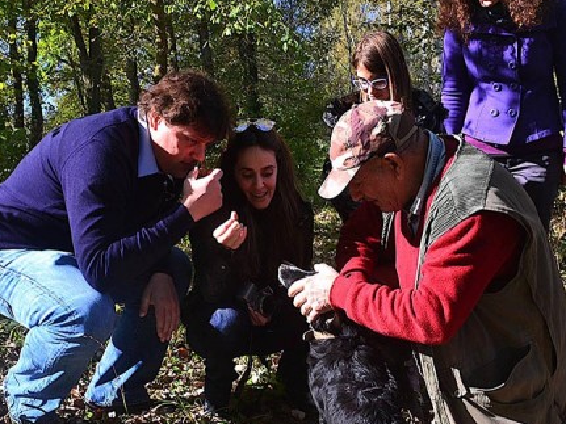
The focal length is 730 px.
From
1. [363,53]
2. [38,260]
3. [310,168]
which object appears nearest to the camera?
[38,260]

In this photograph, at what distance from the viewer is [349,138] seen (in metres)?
2.40

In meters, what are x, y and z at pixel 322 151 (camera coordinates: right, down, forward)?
(0.53, -0.81, 9.78)

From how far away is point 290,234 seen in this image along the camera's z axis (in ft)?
11.1

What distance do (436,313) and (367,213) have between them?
33.0 inches

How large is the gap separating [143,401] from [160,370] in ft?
1.79

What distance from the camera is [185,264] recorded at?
354 centimetres

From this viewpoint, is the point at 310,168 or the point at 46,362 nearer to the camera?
the point at 46,362

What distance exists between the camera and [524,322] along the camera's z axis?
259 cm

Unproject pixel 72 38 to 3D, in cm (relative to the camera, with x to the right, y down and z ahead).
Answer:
(-484, -400, 1664)

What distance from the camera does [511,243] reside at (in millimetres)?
2392

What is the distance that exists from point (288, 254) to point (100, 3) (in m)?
8.37

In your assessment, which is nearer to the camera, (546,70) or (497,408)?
(497,408)

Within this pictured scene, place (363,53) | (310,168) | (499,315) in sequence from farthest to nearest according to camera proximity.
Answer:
(310,168) > (363,53) > (499,315)

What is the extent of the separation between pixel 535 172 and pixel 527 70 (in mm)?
487

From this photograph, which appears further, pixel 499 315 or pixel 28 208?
pixel 28 208

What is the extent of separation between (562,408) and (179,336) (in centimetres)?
222

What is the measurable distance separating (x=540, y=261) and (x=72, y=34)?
1411 centimetres

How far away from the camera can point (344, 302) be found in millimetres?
2584

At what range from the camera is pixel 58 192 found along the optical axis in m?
3.04

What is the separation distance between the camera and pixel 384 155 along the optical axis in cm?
242

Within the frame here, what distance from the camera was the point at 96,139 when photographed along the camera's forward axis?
9.51ft

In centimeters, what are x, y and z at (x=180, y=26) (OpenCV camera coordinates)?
(-175, -317, 1238)
